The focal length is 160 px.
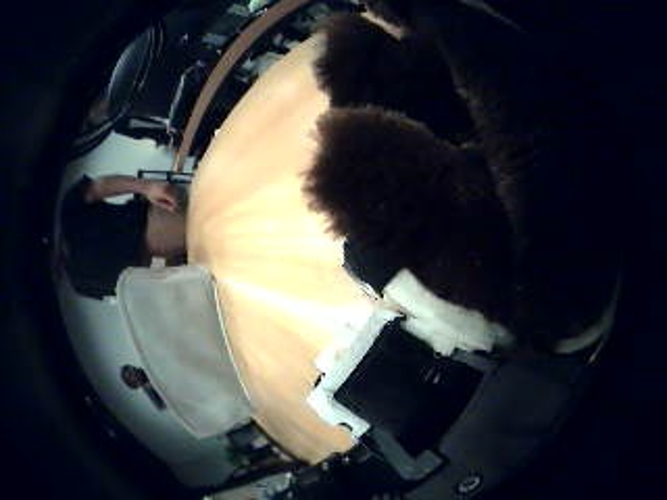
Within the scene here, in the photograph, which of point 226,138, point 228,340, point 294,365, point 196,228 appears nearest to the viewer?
point 294,365

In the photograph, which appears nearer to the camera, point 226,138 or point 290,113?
point 290,113

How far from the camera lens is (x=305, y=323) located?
0.303ft

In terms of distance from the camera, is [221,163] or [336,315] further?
[221,163]

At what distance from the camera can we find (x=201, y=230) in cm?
26.8

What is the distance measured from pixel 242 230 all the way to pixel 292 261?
0.250ft

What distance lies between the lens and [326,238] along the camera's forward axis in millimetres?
80

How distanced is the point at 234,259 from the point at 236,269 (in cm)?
1.1

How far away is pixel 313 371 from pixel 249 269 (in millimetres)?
100

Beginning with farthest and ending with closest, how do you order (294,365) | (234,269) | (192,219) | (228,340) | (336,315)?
(192,219), (228,340), (234,269), (294,365), (336,315)

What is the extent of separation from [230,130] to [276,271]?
0.769 ft

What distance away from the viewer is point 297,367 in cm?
10.2

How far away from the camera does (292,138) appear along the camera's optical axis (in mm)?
93

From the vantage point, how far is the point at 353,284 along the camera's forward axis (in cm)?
7.2

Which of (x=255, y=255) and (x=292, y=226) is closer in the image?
(x=292, y=226)

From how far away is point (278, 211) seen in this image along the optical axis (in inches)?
4.03

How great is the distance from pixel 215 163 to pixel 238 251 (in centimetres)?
18.6

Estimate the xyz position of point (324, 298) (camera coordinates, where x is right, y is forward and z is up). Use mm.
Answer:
(-4, 83, -29)

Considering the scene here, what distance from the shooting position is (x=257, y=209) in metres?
0.119

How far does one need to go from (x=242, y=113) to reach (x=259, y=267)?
0.681 feet

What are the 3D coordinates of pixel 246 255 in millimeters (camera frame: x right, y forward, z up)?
(-76, 133, -9)

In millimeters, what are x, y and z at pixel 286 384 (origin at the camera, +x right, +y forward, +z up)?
(-42, 116, -133)

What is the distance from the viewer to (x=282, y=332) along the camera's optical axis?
4.27 inches
